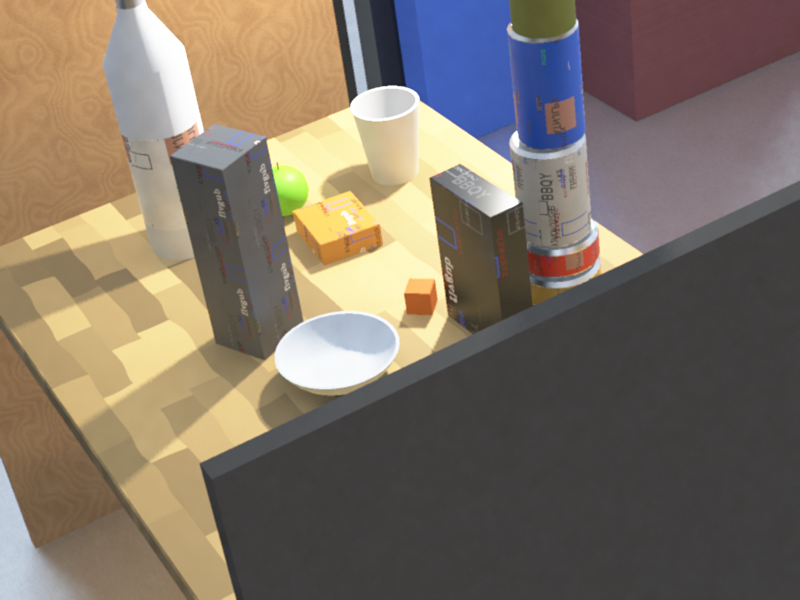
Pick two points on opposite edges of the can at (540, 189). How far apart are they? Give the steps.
Actual size ≈ 7.3 cm
Endpoints: (514, 191), (588, 186)
Size in the image = sqrt((588 - 514)^2 + (191 - 186)^2) = 74 px
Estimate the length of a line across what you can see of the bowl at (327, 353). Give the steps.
Actual size ≈ 12.0 cm
Endpoints: (275, 353), (396, 353)
Size in the image = 396 - 275 = 121 px
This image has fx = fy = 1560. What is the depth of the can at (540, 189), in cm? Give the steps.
Distance from the camera = focal length * actual size / size in the image = 1560 * 7.3 / 74 = 153.9 cm
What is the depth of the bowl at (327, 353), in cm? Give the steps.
Distance from the camera = focal length * actual size / size in the image = 1560 * 12.0 / 121 = 154.7 cm
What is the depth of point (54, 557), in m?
2.286
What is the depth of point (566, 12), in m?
1.416
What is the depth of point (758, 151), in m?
2.943
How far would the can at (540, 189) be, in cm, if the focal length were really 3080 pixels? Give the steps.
Distance from the camera = focal length * actual size / size in the image = 3080 * 7.3 / 74 = 303.8 cm
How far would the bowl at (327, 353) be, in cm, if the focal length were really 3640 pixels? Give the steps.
Distance from the camera = focal length * actual size / size in the image = 3640 * 12.0 / 121 = 361.0 cm
